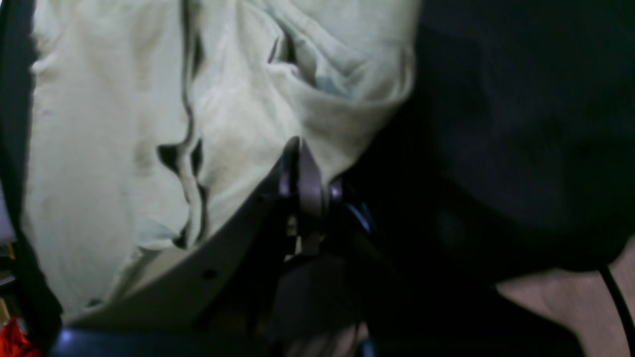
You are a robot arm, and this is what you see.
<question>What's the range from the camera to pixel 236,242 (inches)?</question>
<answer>3 inches</answer>
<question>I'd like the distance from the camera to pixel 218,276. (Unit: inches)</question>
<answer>2 inches</answer>
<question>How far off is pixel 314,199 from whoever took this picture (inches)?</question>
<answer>4 inches</answer>
